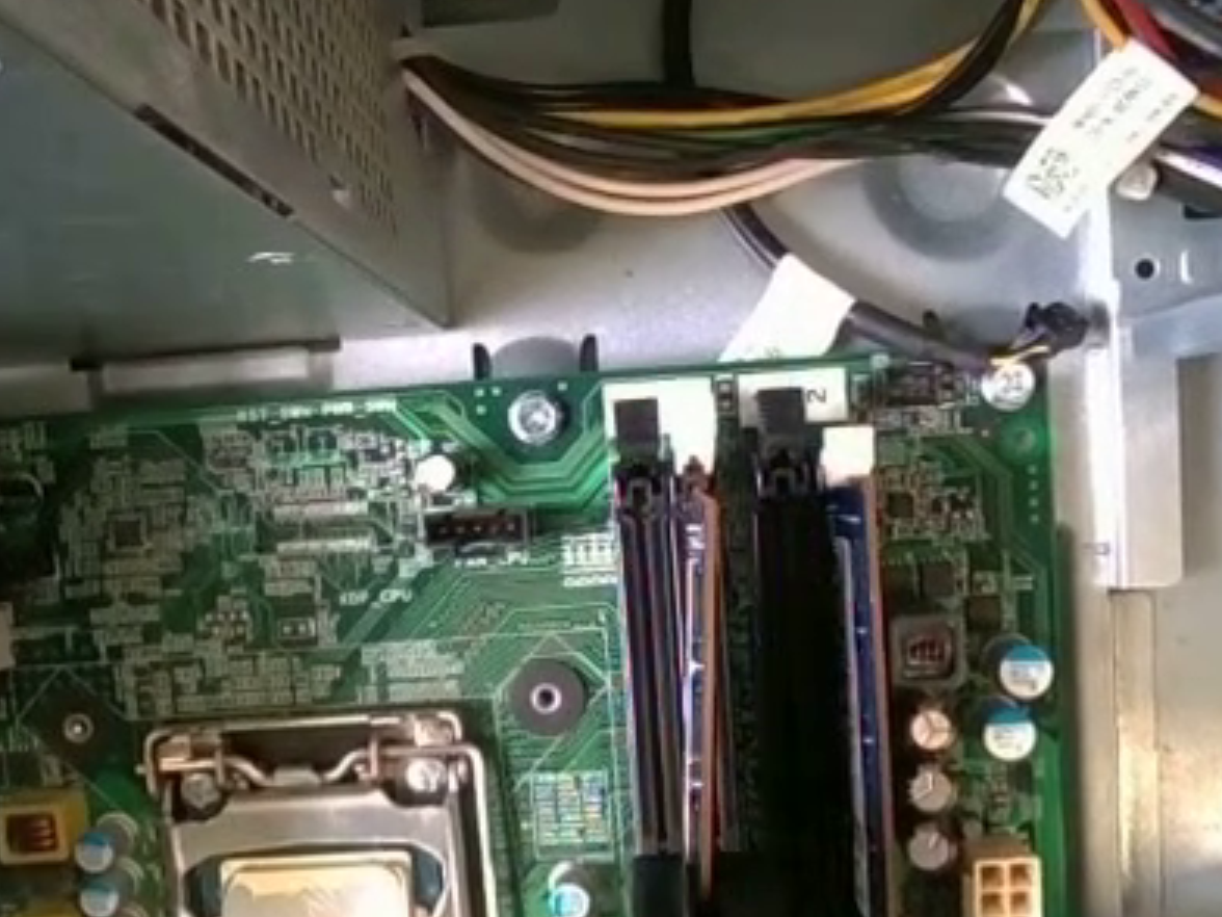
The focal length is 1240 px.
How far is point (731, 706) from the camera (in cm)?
17.3
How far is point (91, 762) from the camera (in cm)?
19.5
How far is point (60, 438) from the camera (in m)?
0.19
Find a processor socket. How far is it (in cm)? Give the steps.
Location: (335, 878)
Opposite edges: (180, 897), (487, 847)
Apparent size = sqrt((487 - 180)**2 + (897 - 847)**2) = 311 px
Real size ~ 4.9 cm
Depth = focal length * real size / apparent size = 1240 * 4.9 / 311 = 19.5 cm
